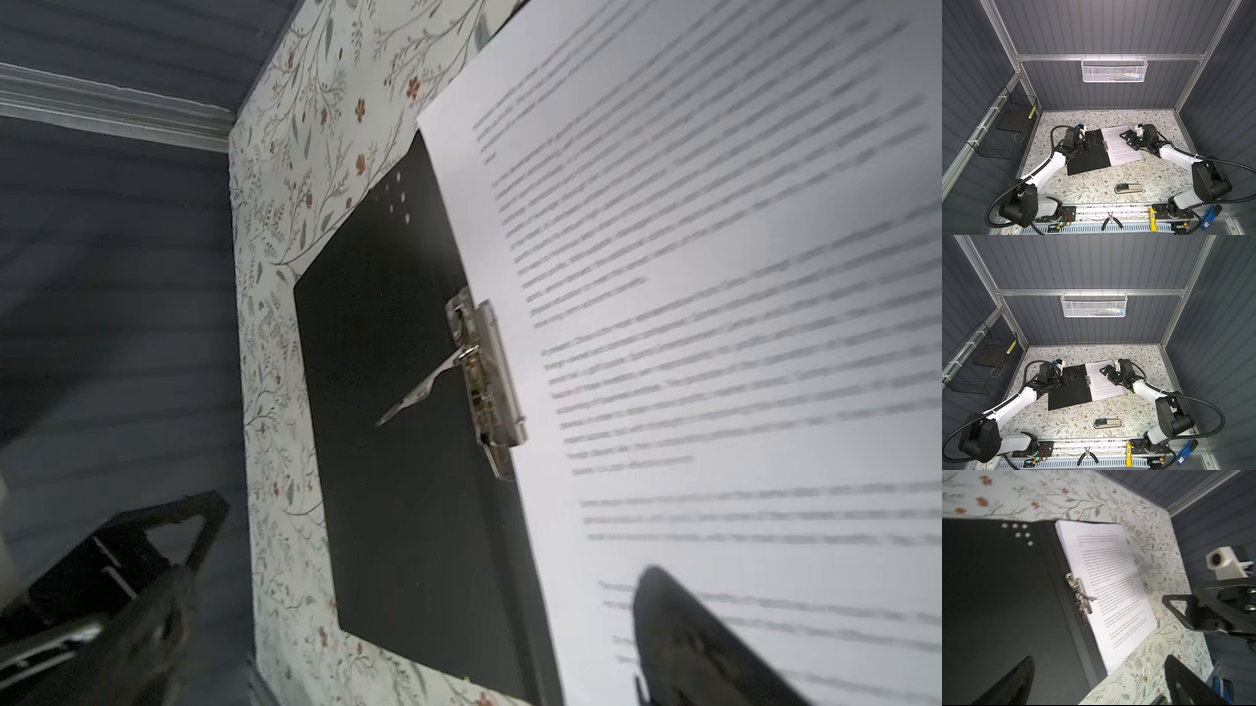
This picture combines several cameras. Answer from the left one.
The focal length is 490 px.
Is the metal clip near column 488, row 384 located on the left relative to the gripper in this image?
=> no
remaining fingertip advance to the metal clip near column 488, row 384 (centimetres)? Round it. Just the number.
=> 16
